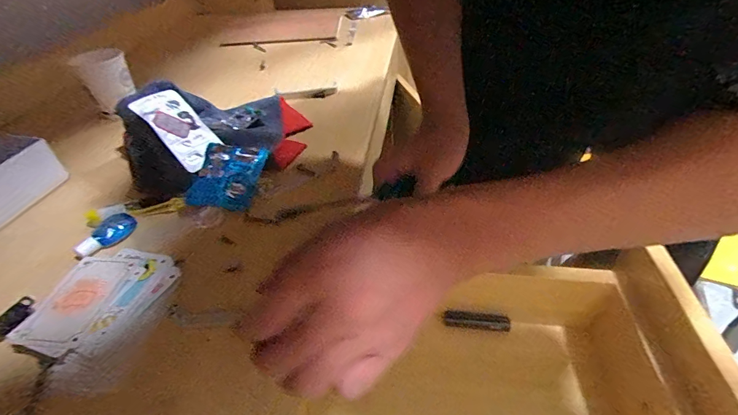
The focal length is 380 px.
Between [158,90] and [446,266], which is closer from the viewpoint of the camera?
[446,266]

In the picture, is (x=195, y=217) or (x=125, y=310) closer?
(x=125, y=310)

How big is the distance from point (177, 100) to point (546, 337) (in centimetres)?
50.4

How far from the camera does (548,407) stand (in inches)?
14.55

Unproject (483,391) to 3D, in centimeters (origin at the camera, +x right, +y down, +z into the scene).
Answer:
(11.7, 18.8, 38.6)

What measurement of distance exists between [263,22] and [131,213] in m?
0.739

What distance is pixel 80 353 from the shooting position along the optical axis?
0.896ft

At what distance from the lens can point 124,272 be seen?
0.325 metres

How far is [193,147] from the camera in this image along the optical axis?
42.9 cm

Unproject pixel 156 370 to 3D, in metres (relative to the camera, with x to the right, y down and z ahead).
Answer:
(-0.152, 0.116, 0.270)

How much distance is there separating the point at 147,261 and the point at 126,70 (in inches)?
14.49

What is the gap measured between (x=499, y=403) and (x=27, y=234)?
0.515 metres

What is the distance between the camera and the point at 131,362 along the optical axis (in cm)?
27.3

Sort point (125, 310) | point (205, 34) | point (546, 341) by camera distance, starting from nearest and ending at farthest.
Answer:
point (125, 310)
point (546, 341)
point (205, 34)

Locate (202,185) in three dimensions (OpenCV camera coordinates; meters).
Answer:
(-0.180, -0.024, 0.410)

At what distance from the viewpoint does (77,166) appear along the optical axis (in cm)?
46.3

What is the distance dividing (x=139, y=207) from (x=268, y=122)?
0.635ft

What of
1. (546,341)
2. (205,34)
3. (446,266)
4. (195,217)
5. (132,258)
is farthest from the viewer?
(205,34)

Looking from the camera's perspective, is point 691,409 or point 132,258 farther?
point 132,258

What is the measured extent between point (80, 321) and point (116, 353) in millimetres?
42

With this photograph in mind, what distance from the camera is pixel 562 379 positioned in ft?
1.280

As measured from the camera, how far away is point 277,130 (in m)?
0.502

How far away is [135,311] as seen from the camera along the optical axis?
0.978 feet
